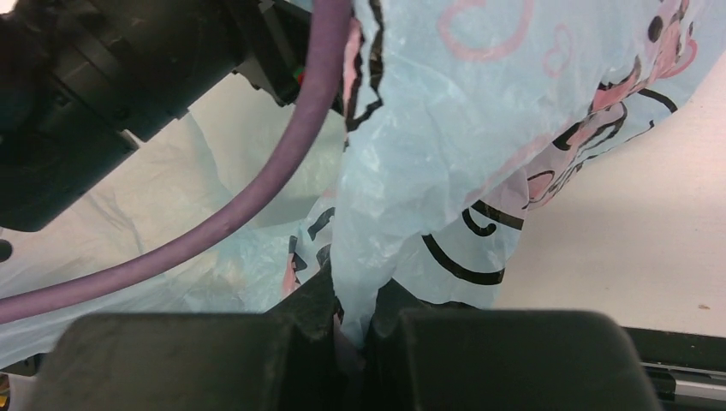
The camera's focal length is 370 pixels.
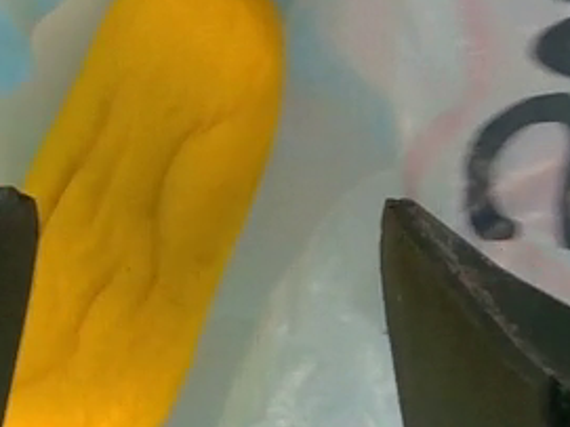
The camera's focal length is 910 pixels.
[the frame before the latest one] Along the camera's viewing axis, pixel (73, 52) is 11.5 centimeters out.
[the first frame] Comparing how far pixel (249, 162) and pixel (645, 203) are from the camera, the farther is pixel (249, 162).
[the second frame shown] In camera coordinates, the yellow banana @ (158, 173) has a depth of 18.5 centimeters.
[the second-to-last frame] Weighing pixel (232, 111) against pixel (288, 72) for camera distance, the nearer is pixel (288, 72).
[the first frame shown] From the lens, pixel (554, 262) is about 25.1 centimeters away.
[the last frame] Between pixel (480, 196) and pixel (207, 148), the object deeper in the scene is pixel (207, 148).
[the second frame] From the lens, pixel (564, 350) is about 8.7 centimeters away.
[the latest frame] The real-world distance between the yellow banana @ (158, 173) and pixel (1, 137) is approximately 4.3 centimeters.
